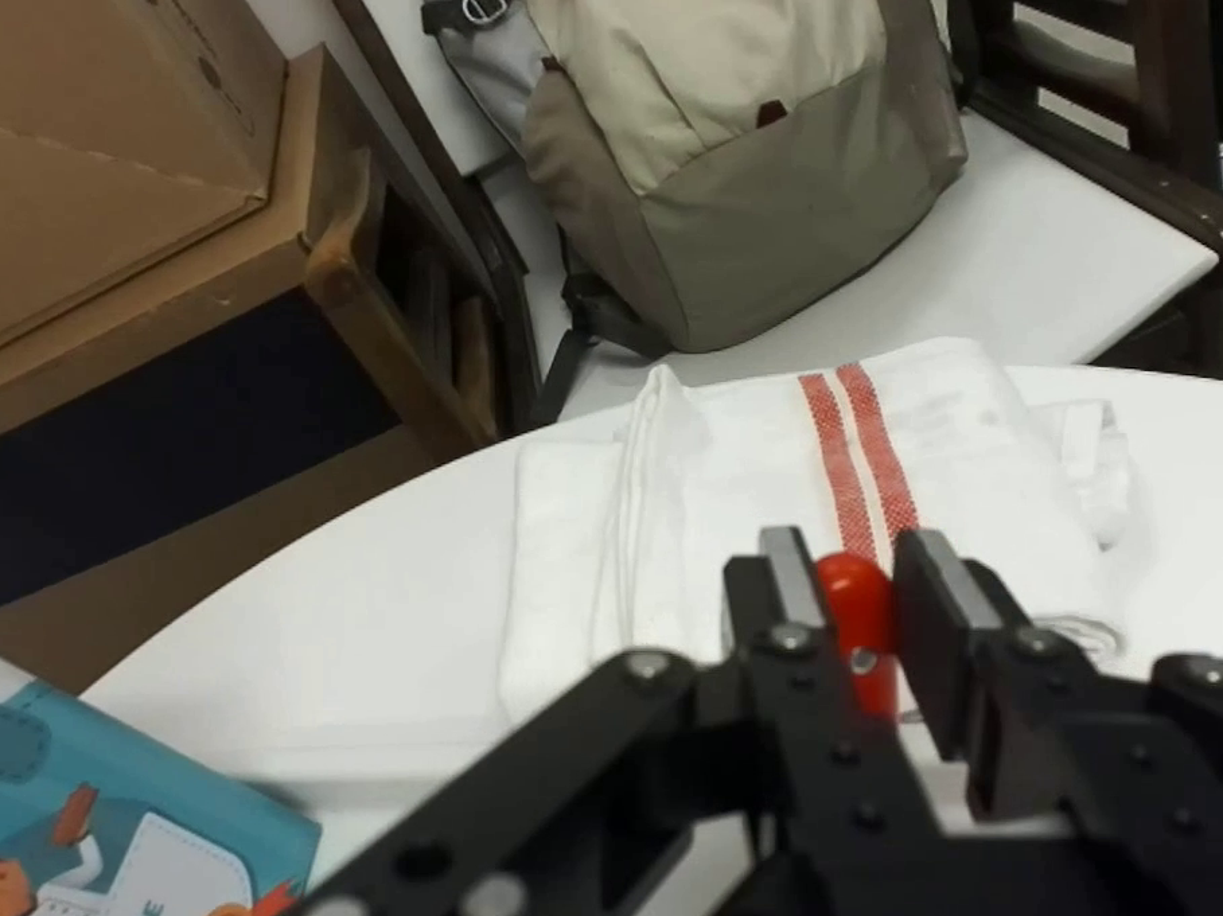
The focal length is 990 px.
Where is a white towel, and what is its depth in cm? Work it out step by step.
Position in the image: (898, 441)
Opposite edges: (515, 551), (1128, 487)
Apparent size = sqrt((1128 - 515)^2 + (551 - 487)^2) = 616 px
Physical size: about 20.4 cm
Distance from the camera = focal length * physical size / apparent size = 990 * 20.4 / 616 = 32.8 cm
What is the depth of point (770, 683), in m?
0.119
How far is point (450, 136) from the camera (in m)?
0.893
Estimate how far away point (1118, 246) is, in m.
0.628
